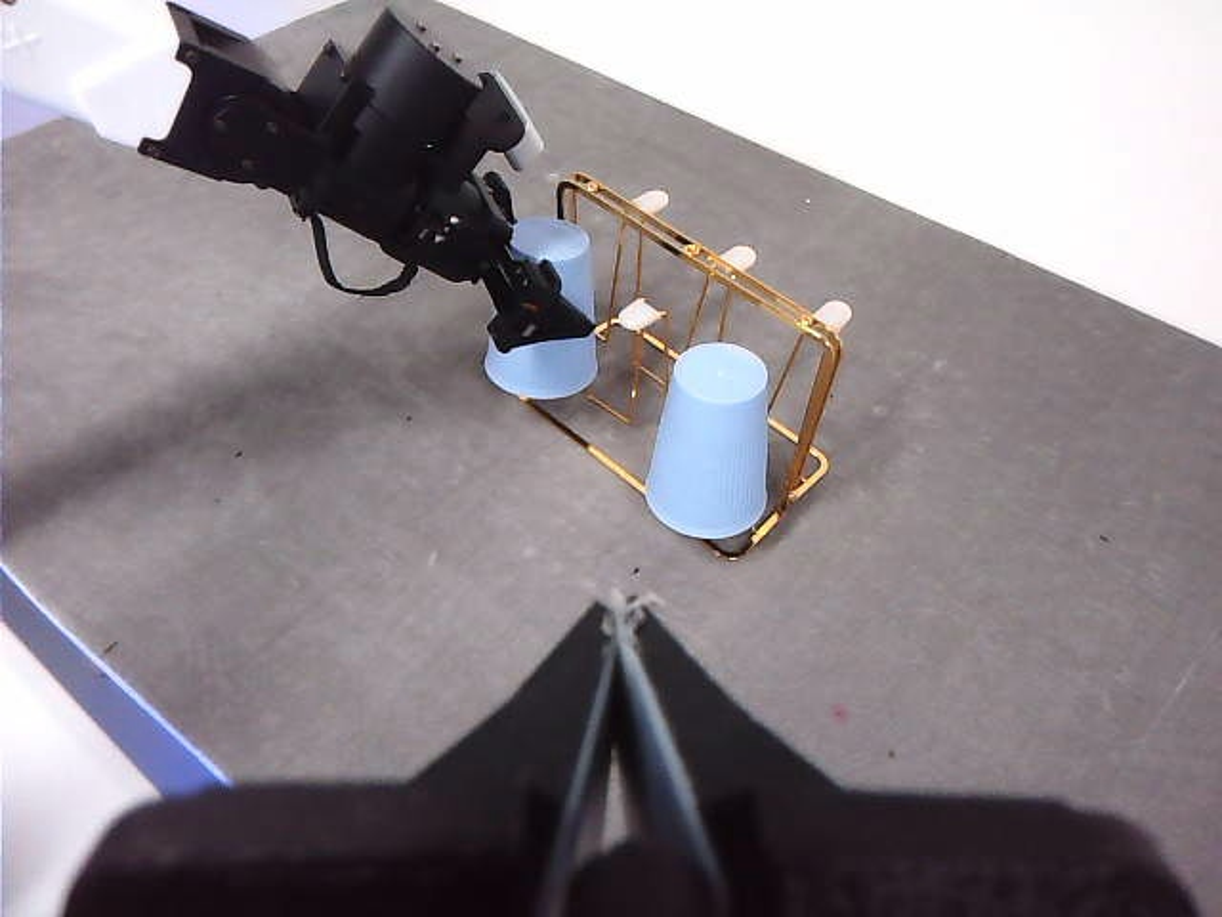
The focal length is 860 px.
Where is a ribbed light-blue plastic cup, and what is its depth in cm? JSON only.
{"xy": [707, 486], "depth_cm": 52.8}
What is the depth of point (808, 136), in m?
0.887
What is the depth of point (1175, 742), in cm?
53.7
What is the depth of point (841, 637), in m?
0.567
